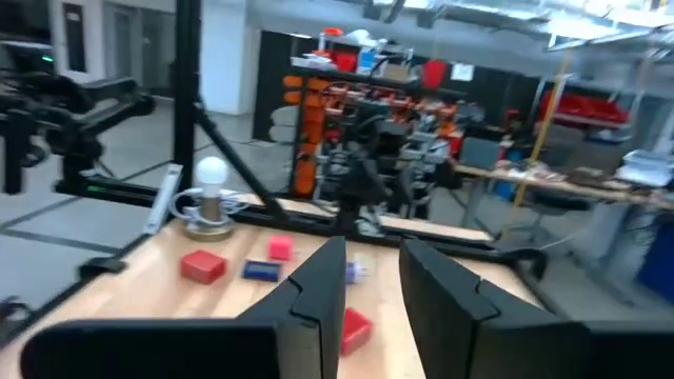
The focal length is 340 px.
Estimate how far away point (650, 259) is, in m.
2.729
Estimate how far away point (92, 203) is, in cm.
251.6
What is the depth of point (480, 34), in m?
4.744
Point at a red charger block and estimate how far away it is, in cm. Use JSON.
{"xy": [202, 264], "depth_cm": 52.1}
